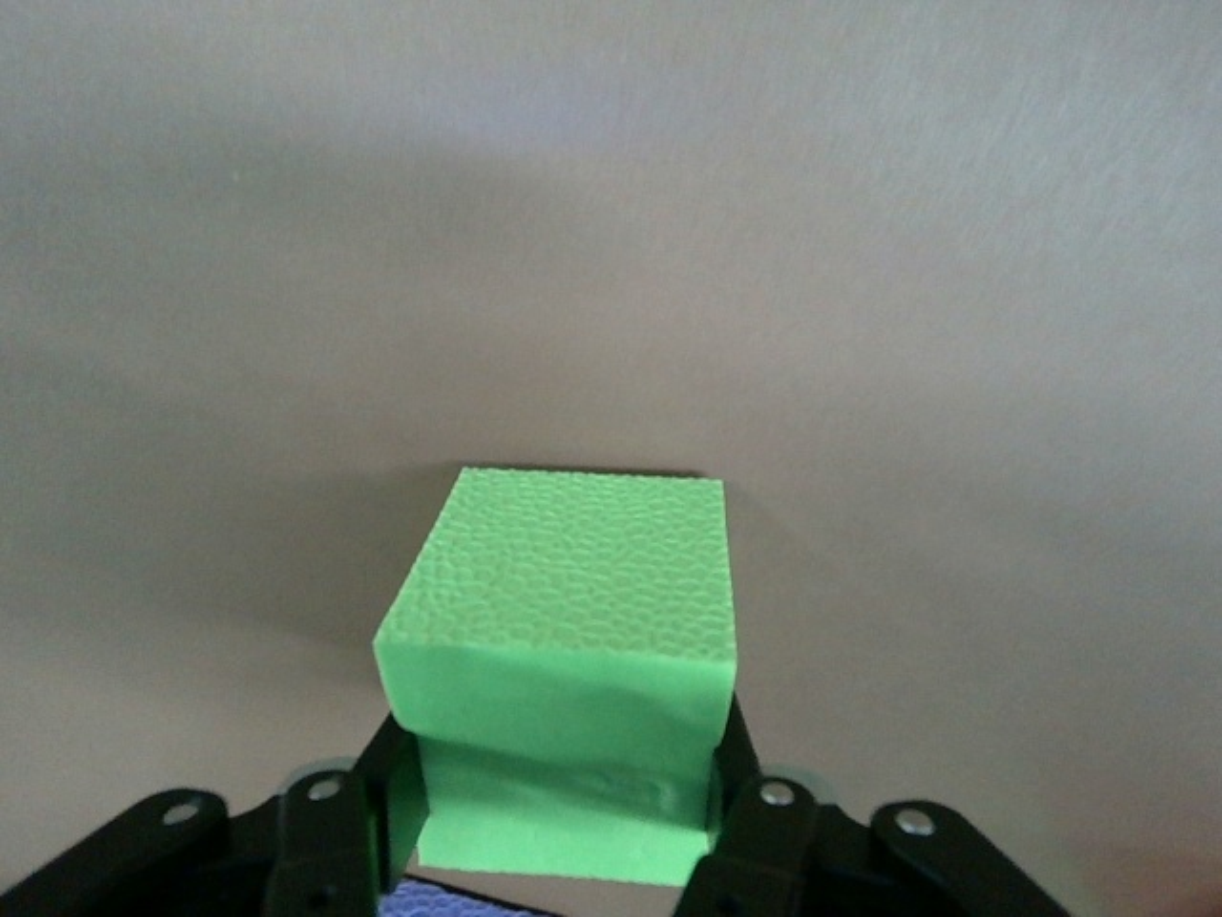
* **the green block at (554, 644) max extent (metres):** 0.079
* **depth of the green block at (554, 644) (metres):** 0.113
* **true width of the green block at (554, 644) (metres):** 0.055
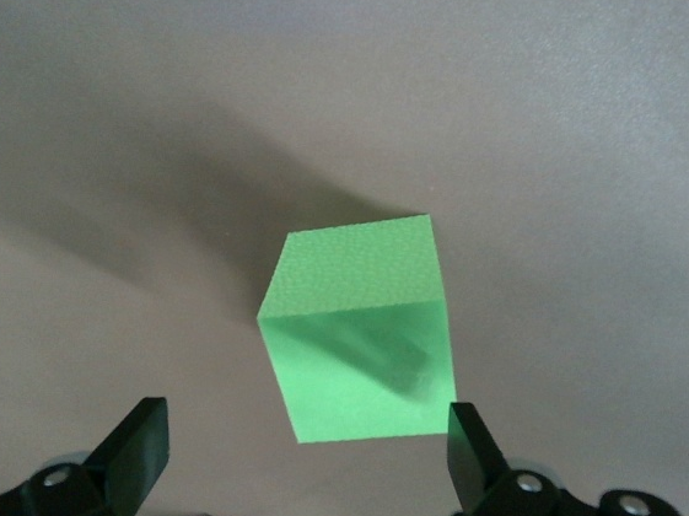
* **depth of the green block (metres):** 0.139
